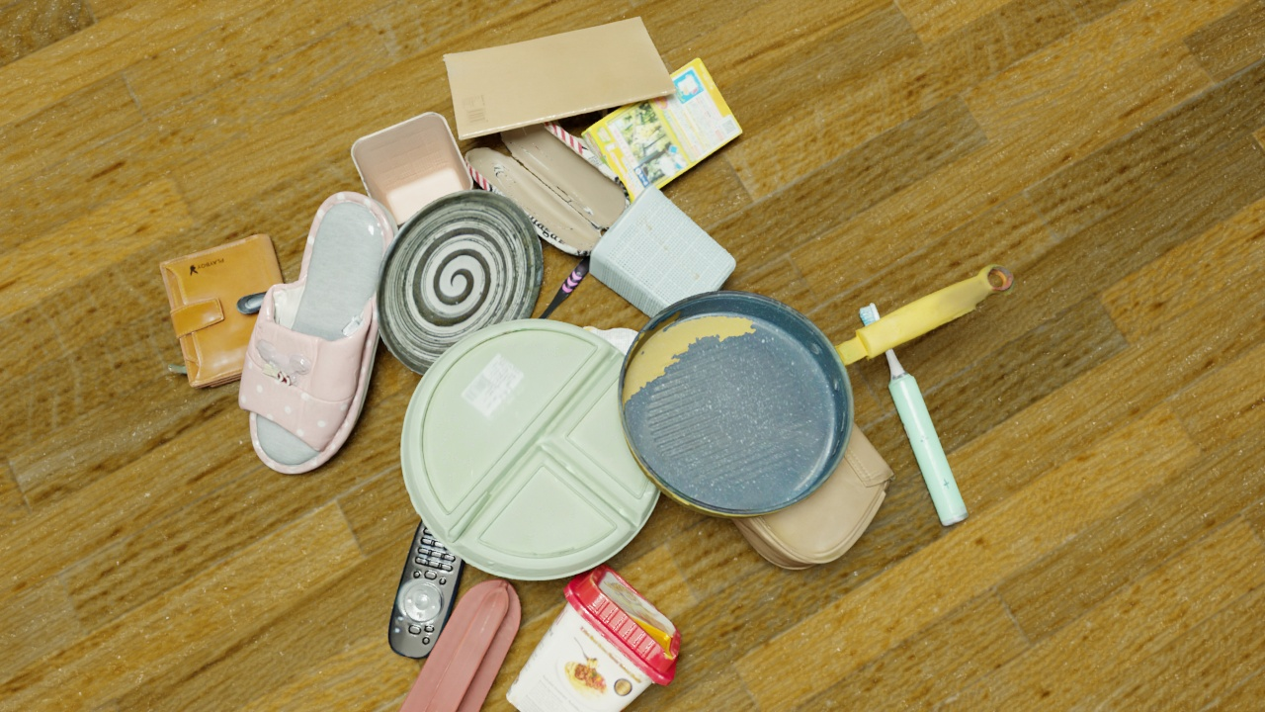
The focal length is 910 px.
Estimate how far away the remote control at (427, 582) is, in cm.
82.9
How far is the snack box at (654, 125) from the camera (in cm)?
90.0
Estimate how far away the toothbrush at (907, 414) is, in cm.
87.2
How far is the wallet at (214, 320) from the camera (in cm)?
87.2
